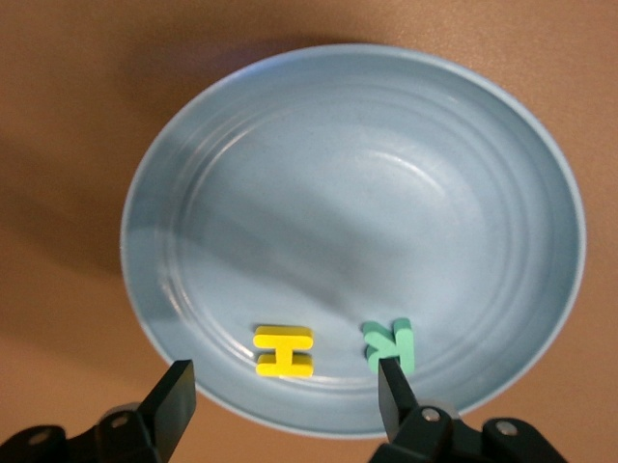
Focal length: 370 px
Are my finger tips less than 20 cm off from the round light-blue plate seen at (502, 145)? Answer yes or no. Yes
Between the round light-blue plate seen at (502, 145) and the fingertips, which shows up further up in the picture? The round light-blue plate seen at (502, 145)
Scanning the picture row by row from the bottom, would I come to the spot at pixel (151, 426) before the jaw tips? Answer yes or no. Yes
